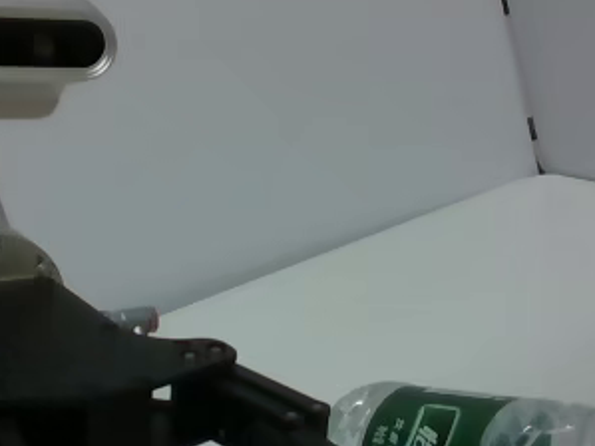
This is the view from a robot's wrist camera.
The distance from the camera to the surface at [460, 433] is 43.0 cm.
Between the surface at [544, 391] and the surface at [295, 437], the greater distance from the camera belongs to the surface at [544, 391].
The distance between the camera and the surface at [496, 126] comes out to 92.9 cm.
The vector from the surface at [496, 126] to the surface at [295, 437] has a length of 63.9 cm.
The surface at [120, 287] sits 86.4 cm from the camera.
Seen from the camera, the surface at [184, 411] lies at a depth of 34.2 cm.
The range from the camera to the surface at [522, 188] is 91.7 cm.
